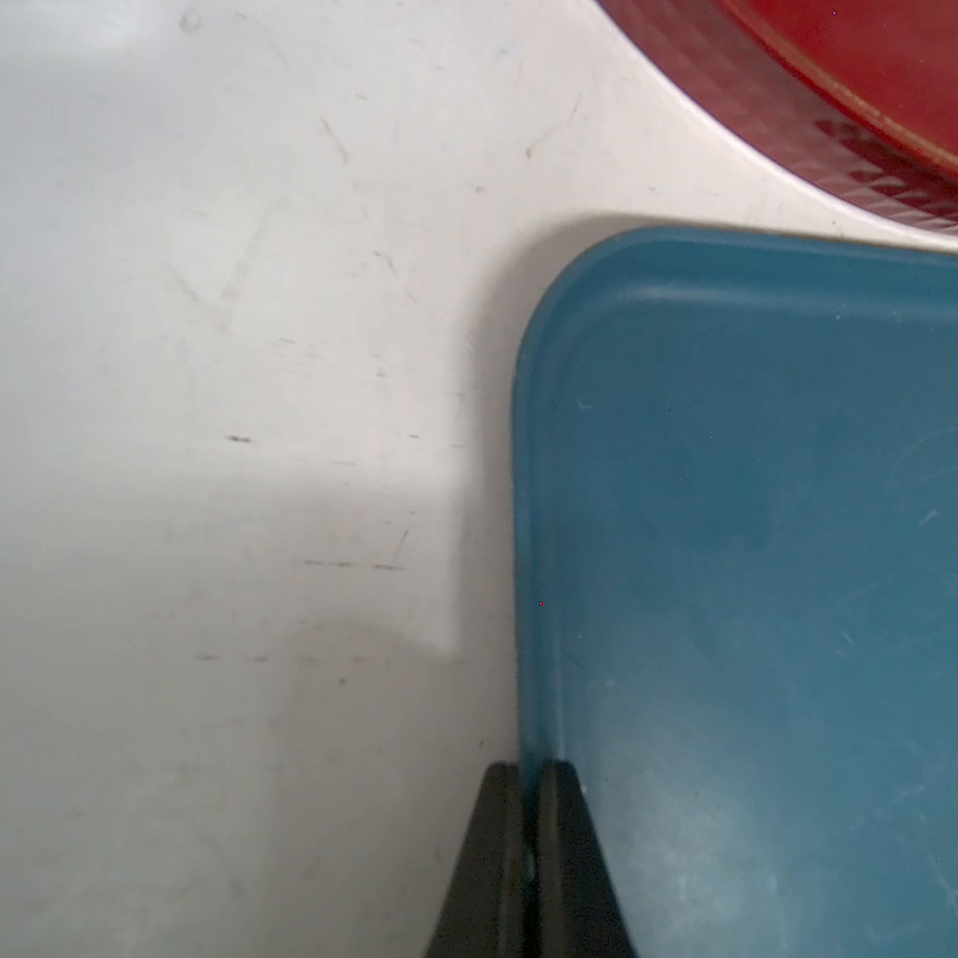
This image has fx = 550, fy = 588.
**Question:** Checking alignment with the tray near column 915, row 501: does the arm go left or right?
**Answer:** right

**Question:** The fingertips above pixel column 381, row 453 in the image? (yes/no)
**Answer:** No.

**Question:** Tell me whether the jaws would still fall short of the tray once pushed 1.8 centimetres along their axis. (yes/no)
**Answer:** Yes.

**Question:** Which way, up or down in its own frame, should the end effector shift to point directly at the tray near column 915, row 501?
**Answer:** Up.

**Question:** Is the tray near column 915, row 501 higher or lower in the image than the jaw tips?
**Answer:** Higher.

